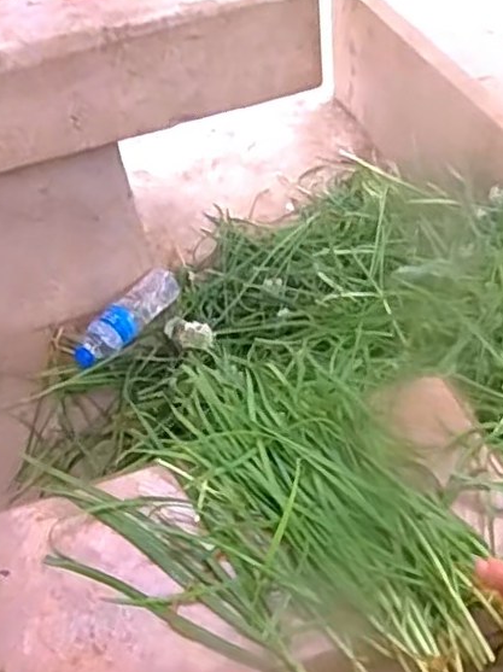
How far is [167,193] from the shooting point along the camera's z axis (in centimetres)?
167.0

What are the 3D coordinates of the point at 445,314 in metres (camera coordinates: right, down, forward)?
(0.256, -0.027, 0.960)

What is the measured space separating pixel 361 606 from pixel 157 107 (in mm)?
615

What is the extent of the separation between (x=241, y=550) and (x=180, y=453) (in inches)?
4.82

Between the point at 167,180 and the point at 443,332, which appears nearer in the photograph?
the point at 443,332

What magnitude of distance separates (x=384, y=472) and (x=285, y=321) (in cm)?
51.2

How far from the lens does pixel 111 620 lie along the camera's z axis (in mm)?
587

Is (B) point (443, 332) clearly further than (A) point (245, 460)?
Yes

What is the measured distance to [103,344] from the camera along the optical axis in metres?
1.233

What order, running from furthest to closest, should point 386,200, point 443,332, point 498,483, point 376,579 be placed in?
point 386,200
point 443,332
point 498,483
point 376,579

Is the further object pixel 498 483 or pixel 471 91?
pixel 471 91

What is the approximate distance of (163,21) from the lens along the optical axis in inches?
32.61

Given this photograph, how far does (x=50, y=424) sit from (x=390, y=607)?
2.489 feet

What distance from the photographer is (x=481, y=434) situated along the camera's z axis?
27.23 inches

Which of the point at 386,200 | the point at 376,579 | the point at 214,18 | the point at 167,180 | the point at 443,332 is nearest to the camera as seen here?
the point at 376,579

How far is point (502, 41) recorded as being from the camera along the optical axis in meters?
1.330

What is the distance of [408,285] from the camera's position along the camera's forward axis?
102.8cm

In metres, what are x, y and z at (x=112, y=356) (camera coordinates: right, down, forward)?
(-0.234, 0.036, 1.228)

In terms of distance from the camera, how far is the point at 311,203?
1457mm

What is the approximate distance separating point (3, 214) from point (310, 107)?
101.7cm

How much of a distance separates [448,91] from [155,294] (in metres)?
0.610

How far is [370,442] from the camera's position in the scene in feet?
2.162

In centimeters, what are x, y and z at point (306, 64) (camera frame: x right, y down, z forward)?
(6.7, -32.5, 90.6)
